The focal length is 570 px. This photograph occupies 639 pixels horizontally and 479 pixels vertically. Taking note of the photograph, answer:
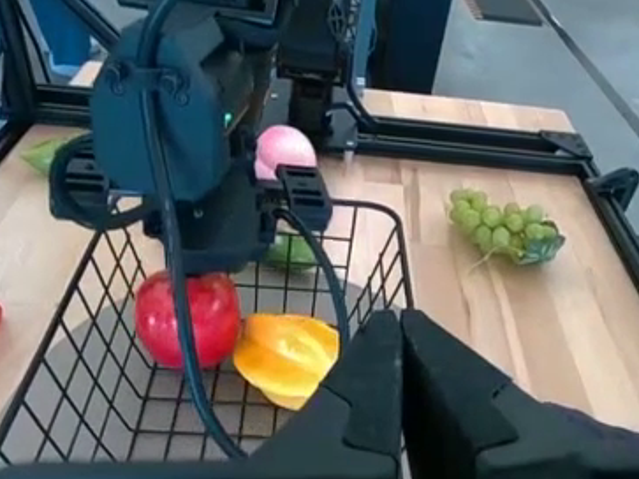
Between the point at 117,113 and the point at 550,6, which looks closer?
the point at 117,113

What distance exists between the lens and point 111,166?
10.91 inches

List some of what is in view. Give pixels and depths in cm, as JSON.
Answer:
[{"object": "yellow fruit", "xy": [286, 356], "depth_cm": 42.3}, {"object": "tomato", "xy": [213, 312], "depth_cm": 39.5}]

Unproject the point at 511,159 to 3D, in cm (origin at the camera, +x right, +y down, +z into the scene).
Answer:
(25.8, -10.7, 74.8)

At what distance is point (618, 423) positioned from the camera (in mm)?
461

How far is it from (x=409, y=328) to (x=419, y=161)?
675 mm

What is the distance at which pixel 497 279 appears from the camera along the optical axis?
0.586 meters

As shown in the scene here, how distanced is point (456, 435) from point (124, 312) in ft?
1.596

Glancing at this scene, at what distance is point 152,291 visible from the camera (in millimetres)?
409

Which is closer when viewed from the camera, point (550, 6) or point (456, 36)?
point (456, 36)

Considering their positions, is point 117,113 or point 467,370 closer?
point 467,370

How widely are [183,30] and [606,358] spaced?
466mm

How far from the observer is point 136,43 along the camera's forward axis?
0.253m

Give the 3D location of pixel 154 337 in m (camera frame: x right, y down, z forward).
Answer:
(-0.115, 0.068, 0.399)

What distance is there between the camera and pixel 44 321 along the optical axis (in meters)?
0.501

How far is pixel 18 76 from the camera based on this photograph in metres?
0.709

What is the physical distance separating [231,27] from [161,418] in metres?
0.300

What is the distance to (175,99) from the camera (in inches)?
10.10
